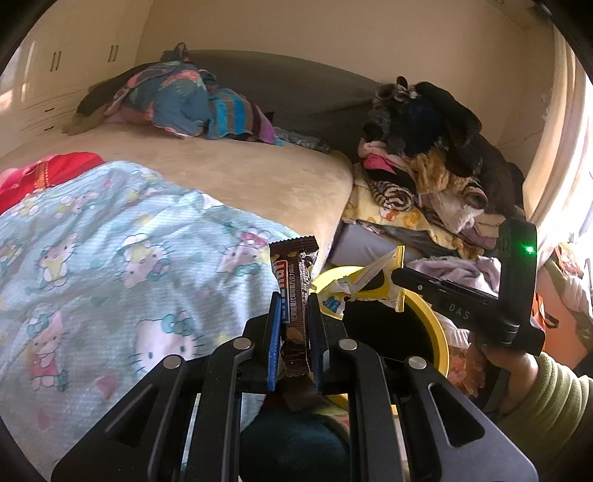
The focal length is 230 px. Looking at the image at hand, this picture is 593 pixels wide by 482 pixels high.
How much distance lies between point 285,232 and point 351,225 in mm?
610

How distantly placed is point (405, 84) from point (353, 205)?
1022 millimetres

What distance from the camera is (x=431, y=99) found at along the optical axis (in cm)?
75.8

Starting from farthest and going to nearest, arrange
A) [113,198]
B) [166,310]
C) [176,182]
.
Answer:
1. [176,182]
2. [113,198]
3. [166,310]

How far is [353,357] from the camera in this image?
0.222 ft

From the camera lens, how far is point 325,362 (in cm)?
6.9

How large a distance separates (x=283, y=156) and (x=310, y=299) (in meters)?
0.968

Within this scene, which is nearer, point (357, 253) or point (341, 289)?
point (341, 289)

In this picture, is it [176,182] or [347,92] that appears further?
[347,92]

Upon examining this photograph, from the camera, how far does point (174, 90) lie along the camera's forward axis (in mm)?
730

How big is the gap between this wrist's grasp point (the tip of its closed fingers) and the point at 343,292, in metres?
0.119

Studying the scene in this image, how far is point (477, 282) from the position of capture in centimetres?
57.7

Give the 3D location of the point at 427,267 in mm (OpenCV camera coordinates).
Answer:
(507, 89, 766)

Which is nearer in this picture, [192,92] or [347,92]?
[192,92]

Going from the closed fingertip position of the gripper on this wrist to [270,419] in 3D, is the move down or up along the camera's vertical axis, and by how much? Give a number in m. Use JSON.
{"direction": "down", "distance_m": 0.173}

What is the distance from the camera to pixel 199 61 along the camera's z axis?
53.03 inches

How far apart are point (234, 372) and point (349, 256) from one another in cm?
104.9

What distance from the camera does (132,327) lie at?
0.203 meters

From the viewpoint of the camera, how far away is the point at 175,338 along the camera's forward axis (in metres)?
0.227

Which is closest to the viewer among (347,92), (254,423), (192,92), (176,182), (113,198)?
(254,423)

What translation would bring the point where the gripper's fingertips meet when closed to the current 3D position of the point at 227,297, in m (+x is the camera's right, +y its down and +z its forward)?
(-0.089, 0.036, 0.154)

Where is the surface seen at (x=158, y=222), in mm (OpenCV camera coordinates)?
(-245, -38, 356)

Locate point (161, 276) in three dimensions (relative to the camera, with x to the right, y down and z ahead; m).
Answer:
(-0.192, 0.047, 0.285)

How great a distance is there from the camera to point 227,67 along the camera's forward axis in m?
1.335

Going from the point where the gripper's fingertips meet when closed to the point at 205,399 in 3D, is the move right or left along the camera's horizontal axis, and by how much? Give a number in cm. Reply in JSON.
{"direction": "left", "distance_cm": 2.4}

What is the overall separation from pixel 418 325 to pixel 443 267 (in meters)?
0.499

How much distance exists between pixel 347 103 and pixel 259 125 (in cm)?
66.7
